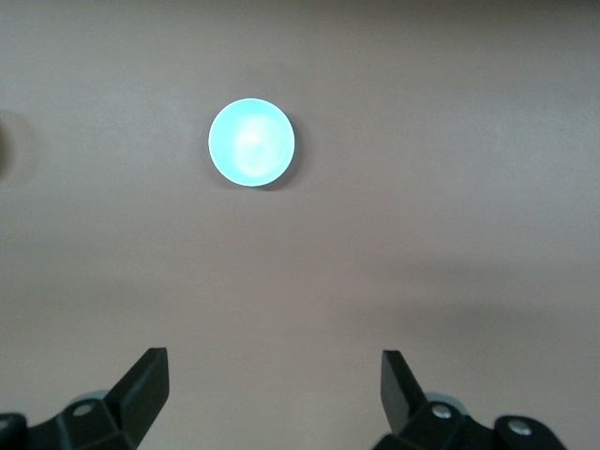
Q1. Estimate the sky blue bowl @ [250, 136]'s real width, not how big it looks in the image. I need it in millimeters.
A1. approx. 122 millimeters

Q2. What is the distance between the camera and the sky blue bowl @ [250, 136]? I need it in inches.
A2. approx. 21.2 inches

